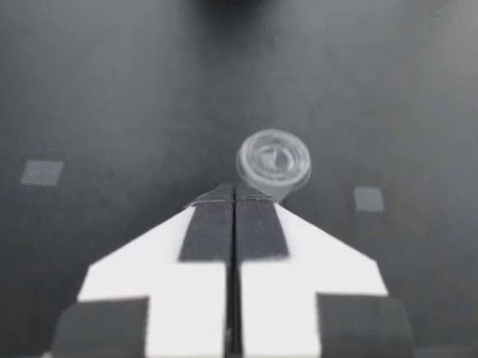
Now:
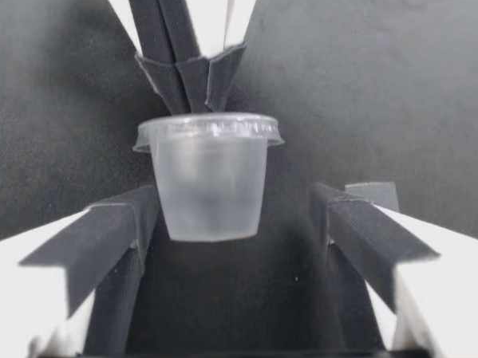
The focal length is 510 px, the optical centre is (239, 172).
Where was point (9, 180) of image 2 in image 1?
[186, 170]
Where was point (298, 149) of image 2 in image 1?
[328, 169]
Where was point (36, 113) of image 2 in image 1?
[199, 142]
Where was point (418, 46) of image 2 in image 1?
[392, 126]
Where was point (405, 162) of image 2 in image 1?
[383, 179]
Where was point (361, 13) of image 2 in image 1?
[362, 109]
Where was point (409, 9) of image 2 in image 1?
[387, 109]
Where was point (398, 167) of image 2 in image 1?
[379, 181]
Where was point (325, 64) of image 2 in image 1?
[343, 131]
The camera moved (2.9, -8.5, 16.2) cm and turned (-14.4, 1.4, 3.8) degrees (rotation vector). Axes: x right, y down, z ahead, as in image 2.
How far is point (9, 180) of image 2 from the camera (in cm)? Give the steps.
In image 1: (186, 170)
Lens distortion: small
With the camera's turn undone = (186, 170) rotated by (14.4, -1.4, -3.8) degrees = (167, 43)
Disparity in x = 167 - 9 = 158 px
Pixels from centre = 167 - 239 = -72 px
Depth = (focal length * move right - pixels from centre * move ahead) / disparity = (510 * 2.9 - (-72) * 16.2) / 158 = (1479 - (-1166.4)) / 158 = 2645.4 / 158 = 16.7 cm
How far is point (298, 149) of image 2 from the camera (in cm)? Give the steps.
In image 1: (328, 169)
Lens distortion: small
With the camera's turn undone = (328, 169) rotated by (14.4, -1.4, -3.8) degrees = (313, 32)
Disparity in y = 32 - 149 = -117 px
Pixels from centre = 32 - 172 = -140 px
Depth = (focal length * move down - pixels from centre * move ahead) / disparity = (510 * (-8.5) - (-140) * 16.2) / (-117) = (-4335 - (-2268)) / (-117) = -2067 / (-117) = 17.7 cm
